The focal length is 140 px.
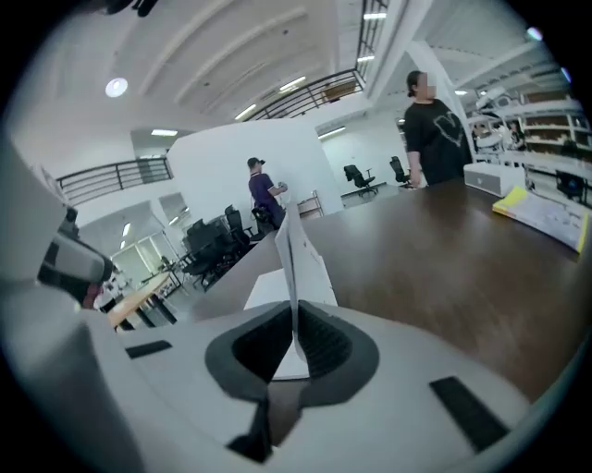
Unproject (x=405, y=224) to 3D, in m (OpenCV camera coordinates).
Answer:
(0.316, -0.027, 0.337)

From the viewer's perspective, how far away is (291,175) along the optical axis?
250.2 centimetres

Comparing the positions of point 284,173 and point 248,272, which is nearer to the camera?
point 248,272

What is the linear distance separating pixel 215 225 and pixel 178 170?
6.807ft

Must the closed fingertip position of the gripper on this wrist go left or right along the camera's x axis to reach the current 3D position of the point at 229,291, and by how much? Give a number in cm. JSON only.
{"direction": "left", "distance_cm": 18.7}

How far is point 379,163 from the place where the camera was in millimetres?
4088

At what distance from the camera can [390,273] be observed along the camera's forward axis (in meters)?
0.215

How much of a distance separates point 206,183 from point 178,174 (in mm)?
1065

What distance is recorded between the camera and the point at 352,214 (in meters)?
0.588

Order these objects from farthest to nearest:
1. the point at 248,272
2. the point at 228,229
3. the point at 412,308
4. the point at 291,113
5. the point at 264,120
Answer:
the point at 291,113 > the point at 228,229 > the point at 264,120 > the point at 248,272 > the point at 412,308

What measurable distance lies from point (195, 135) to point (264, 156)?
1937 mm

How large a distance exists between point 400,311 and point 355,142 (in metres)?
5.387

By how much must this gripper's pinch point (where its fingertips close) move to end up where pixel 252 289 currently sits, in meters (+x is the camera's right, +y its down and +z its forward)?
(-0.106, 0.095, 0.240)

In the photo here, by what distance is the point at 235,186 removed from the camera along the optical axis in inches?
108.93

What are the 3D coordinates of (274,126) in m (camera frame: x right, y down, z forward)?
(-0.384, -2.021, 2.230)

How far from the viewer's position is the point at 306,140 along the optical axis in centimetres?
225.0

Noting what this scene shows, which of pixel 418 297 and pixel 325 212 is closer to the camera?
pixel 418 297

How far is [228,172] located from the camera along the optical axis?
2683mm

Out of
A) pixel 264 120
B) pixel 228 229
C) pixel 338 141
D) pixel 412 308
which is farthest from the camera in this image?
pixel 338 141

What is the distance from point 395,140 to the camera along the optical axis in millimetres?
3662

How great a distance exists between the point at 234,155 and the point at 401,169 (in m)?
4.732

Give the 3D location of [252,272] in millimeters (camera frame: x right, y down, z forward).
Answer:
(-139, 129, 447)

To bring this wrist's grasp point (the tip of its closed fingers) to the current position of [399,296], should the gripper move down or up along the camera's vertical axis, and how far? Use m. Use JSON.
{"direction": "down", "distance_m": 0.040}

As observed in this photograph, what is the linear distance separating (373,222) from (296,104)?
4.848 m

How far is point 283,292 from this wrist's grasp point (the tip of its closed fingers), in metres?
0.191

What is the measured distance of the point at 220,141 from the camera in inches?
97.35
